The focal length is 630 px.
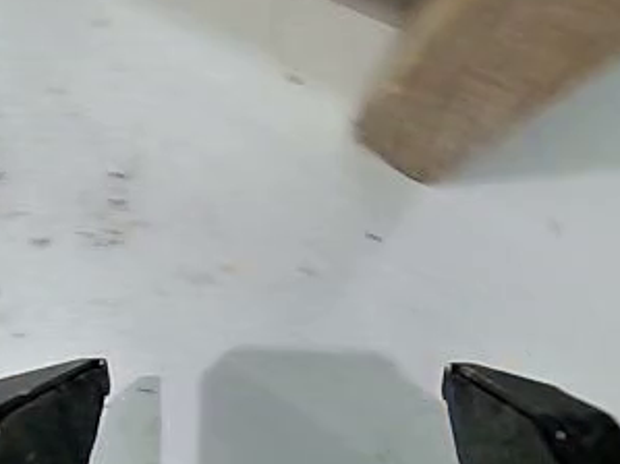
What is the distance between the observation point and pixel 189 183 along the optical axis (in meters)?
0.15

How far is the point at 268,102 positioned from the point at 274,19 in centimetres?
2.4

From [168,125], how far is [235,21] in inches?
1.36

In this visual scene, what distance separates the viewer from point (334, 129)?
0.547ft

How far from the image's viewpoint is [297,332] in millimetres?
142

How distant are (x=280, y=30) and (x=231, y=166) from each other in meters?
0.04

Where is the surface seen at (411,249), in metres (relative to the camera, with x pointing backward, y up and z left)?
(-0.158, -0.005, -0.025)

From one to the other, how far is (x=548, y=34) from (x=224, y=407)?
3.71 inches

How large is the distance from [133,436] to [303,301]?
49 millimetres

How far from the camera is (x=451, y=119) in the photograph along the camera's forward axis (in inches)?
5.82

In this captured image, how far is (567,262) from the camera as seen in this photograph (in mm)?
166

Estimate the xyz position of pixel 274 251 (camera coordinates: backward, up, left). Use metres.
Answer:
(-0.149, -0.005, 0.008)

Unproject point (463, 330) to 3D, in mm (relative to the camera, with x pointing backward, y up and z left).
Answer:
(-151, -24, -37)

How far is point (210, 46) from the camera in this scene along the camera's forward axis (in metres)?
0.17

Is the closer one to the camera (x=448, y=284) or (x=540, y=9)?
(x=540, y=9)

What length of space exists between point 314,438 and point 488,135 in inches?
3.07

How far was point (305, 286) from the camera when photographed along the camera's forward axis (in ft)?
0.48

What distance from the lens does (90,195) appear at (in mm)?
145

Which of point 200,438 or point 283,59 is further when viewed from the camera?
point 283,59

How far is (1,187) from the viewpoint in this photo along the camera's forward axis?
141mm
